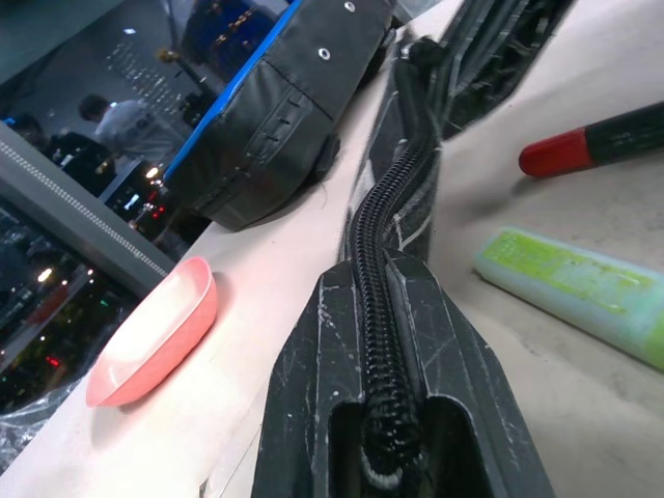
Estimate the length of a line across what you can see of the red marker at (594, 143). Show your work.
Physical span ≈ 1.9 cm
Edge pixels: (589, 126), (601, 164)
Span in pixels = sqrt((601 - 589)^2 + (164 - 126)^2) = 40 px
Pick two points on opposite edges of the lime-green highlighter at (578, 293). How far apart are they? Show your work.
Physical span ≈ 2.7 cm
Edge pixels: (565, 321), (599, 253)
Span in pixels = sqrt((599 - 565)^2 + (321 - 253)^2) = 76 px
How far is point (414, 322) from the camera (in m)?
0.066
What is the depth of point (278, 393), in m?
0.061
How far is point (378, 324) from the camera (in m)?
0.068
